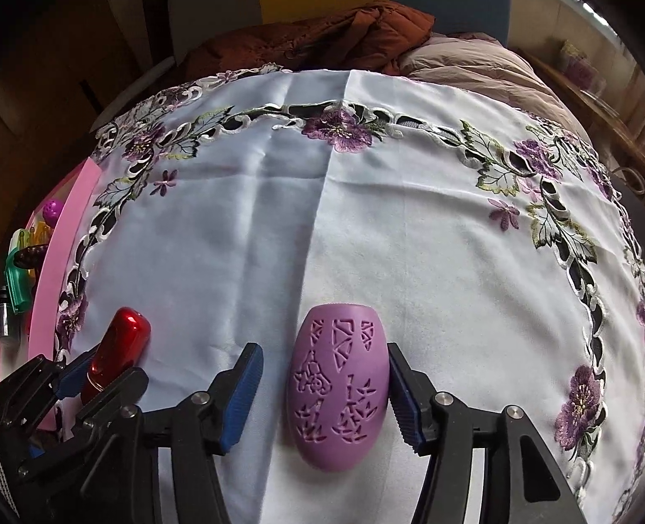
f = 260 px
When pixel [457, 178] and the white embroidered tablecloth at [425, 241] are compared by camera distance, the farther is pixel [457, 178].
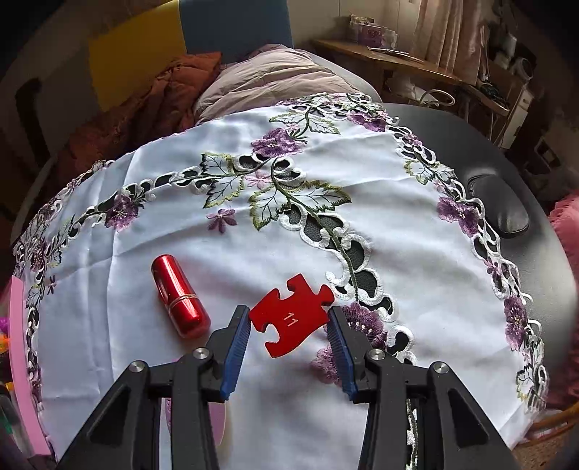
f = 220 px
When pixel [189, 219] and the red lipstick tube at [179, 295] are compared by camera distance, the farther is pixel [189, 219].
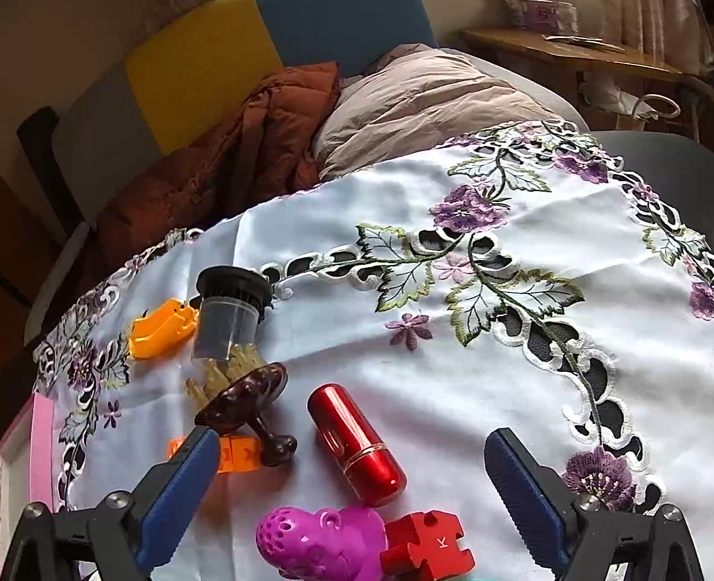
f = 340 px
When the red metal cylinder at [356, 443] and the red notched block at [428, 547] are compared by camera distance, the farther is the red metal cylinder.
